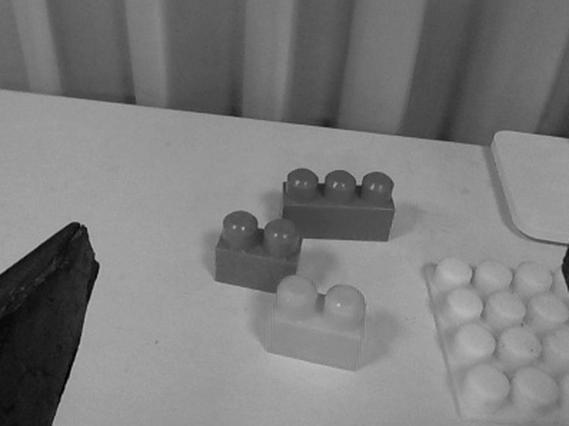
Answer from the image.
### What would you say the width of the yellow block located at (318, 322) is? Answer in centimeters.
6.2 centimetres.

